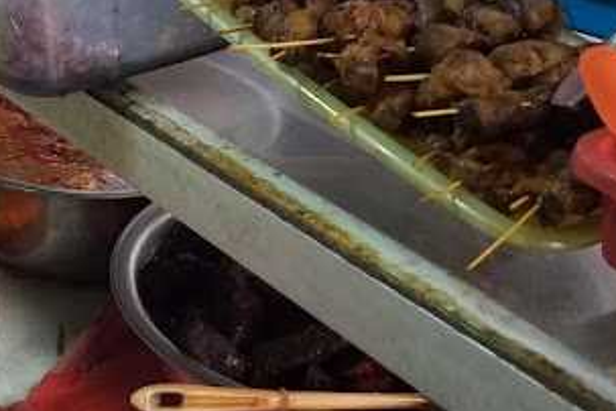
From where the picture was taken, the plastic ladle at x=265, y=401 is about 96.4 cm away.
